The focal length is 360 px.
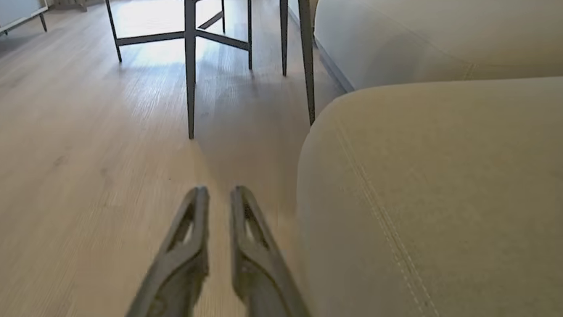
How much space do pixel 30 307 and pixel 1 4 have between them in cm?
203.3

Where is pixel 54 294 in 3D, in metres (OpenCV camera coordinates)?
(-0.428, 0.262, 0.621)

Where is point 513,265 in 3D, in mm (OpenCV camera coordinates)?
(154, 71, 272)

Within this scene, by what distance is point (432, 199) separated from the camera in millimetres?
337

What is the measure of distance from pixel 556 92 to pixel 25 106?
1.604 metres

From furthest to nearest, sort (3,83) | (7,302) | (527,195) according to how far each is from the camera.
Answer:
(3,83) > (7,302) > (527,195)

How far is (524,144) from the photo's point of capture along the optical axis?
0.373 meters

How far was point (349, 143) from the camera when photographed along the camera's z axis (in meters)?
0.445

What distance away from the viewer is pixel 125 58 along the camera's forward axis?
176.1 cm

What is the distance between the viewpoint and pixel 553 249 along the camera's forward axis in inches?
10.81

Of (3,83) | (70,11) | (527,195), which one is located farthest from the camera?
(70,11)

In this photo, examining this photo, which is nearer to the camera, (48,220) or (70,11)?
(48,220)

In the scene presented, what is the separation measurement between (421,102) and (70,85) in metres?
1.518

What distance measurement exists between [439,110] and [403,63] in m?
0.412

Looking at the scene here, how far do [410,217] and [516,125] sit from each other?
0.173m

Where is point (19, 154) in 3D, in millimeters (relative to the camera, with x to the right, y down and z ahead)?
(-837, -8, 1016)

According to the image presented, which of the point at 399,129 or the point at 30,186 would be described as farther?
the point at 30,186

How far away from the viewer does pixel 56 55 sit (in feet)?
6.086

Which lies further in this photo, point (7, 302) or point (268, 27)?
point (268, 27)

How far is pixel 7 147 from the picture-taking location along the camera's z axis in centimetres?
104.4

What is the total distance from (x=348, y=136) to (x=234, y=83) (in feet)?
3.451

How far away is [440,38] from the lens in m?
0.746

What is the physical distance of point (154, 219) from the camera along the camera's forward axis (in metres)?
0.795
